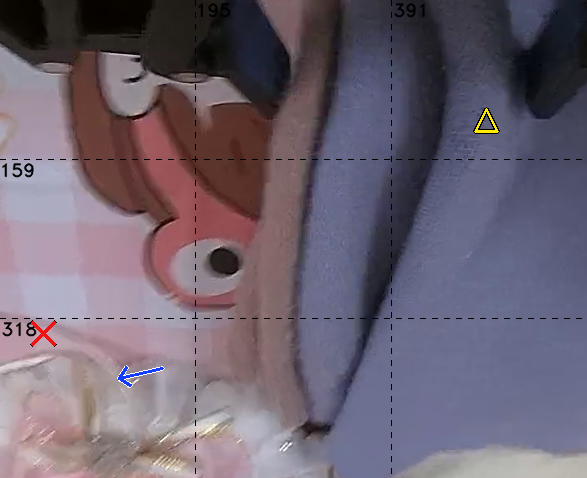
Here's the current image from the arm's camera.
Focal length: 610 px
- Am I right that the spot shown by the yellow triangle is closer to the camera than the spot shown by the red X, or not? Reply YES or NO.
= YES
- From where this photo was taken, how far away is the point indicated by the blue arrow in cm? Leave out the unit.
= 25
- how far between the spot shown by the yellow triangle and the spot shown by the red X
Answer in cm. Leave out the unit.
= 21
